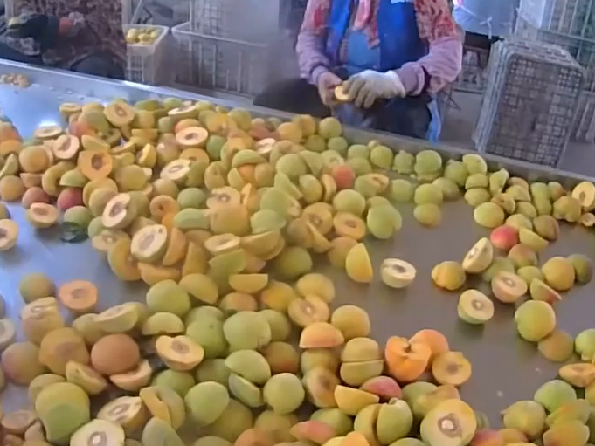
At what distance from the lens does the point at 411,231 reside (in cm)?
107.3

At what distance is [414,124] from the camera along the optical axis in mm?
1427

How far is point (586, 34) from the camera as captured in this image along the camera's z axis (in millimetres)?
2309

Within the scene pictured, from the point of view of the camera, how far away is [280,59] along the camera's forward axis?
2662mm

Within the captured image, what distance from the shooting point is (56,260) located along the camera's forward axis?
2.780 ft

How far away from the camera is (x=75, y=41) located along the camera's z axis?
5.474 ft

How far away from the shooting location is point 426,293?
891mm

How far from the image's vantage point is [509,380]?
736 mm
